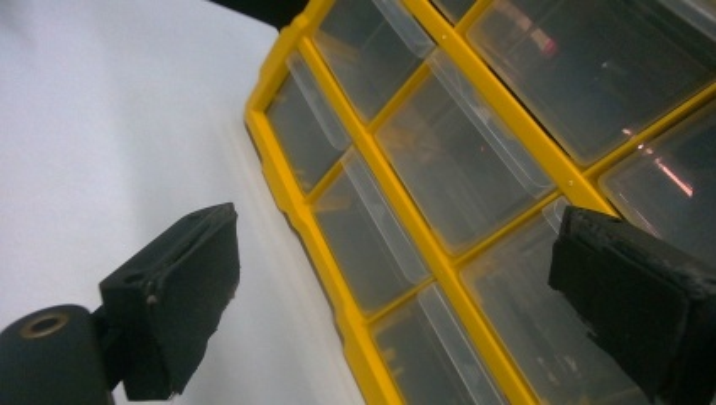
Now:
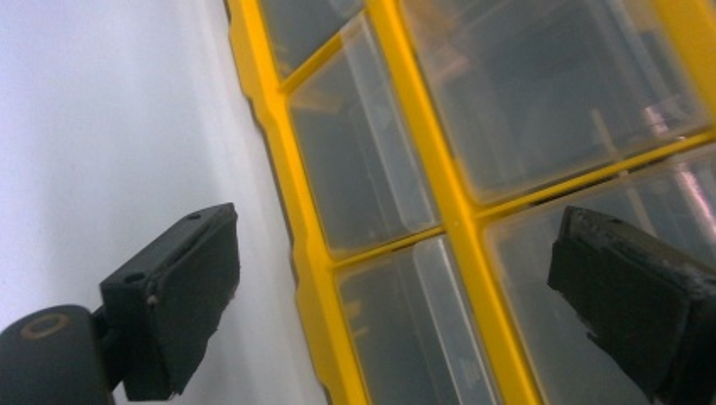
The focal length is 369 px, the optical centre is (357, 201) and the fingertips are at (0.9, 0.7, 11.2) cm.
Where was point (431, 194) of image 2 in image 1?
[421, 256]
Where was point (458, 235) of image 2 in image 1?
[444, 279]
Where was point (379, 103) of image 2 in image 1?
[374, 202]
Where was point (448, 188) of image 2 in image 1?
[431, 249]
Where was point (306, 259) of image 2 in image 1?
[346, 321]
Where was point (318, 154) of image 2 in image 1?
[340, 242]
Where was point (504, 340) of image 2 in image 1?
[490, 345]
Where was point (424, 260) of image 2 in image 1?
[426, 302]
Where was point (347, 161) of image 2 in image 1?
[361, 243]
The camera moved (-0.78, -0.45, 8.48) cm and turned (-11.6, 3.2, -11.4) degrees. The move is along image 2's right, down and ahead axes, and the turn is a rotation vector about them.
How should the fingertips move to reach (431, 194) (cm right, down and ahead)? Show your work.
Match in image 1: (421, 256)
Lens distortion: small
With the camera's turn undone = (421, 256) rotated by (11.6, -3.2, 11.4) degrees = (395, 191)
Parallax in x = 395 - 431 = -36 px
Pixels from centre = 395 - 357 = 38 px
Depth = (focal length × move right - pixels from centre × move ahead) / parallax = (369 × (-0.78) - 38 × 8.48) / (-36) = (-287.82 - 322.24) / (-36) = -610.06 / (-36) = 16.9 cm
Right of the camera = (x - centre x) × depth / focal length = (431 - 357) × 16.9 / 369 = 3.4 cm
Down from the camera = (y - centre y) × depth / focal length = (194 - 201) × 16.9 / 369 = -0.3 cm
From the fingertips = (right, down, depth) - fingertips = (3.4, -0.3, 16.9) - (0.9, 0.7, 11.2) = (2.5, -1.0, 5.7) cm
Between the fingers? no
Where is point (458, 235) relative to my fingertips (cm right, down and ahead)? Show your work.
Match in image 1: (444, 279)
Lens distortion: small
With the camera's turn undone = (444, 279) rotated by (11.6, -3.2, 11.4) degrees = (411, 216)
Parallax in x = 411 - 458 = -47 px
Pixels from centre = 411 - 357 = 54 px
Depth = (focal length × move right - pixels from centre × move ahead) / parallax = (369 × (-0.78) - 54 × 8.48) / (-47) = (-287.82 - 457.92) / (-47) = -745.74 / (-47) = 15.9 cm
Right of the camera = (x - centre x) × depth / focal length = (458 - 357) × 15.9 / 369 = 4.4 cm
Down from the camera = (y - centre y) × depth / focal length = (235 - 201) × 15.9 / 369 = 1.5 cm
From the fingertips = (right, down, depth) - fingertips = (4.4, 1.5, 15.9) - (0.9, 0.7, 11.2) = (3.5, 0.8, 4.7) cm
Between the fingers? no
